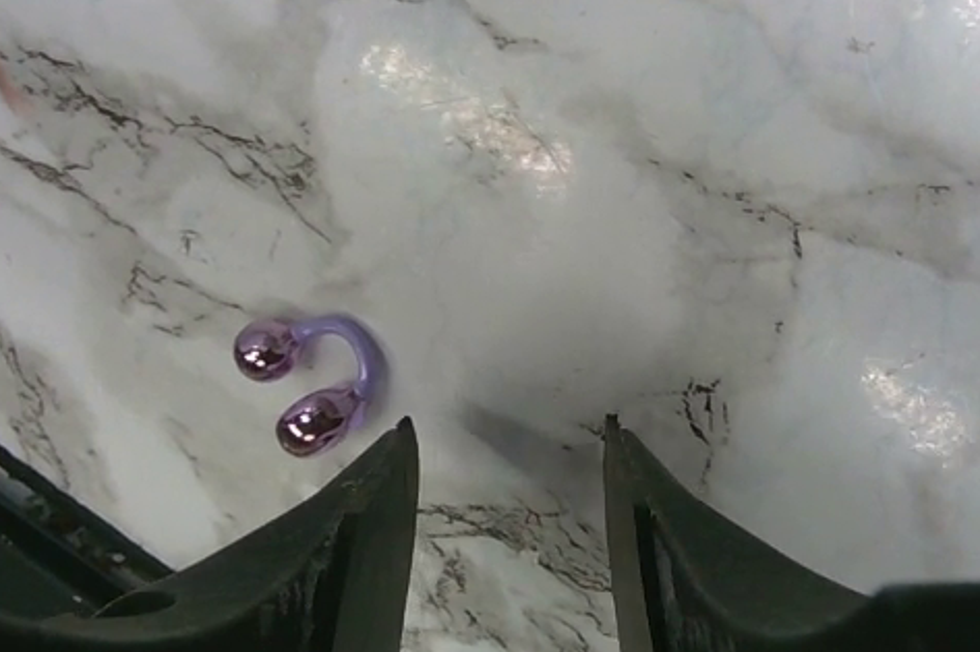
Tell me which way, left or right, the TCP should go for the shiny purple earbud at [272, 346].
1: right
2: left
2: left
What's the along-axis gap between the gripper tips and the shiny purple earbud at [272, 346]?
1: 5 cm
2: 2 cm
2: 2 cm
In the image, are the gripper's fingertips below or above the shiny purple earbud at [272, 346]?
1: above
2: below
2: below
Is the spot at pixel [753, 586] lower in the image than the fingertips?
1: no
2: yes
2: yes
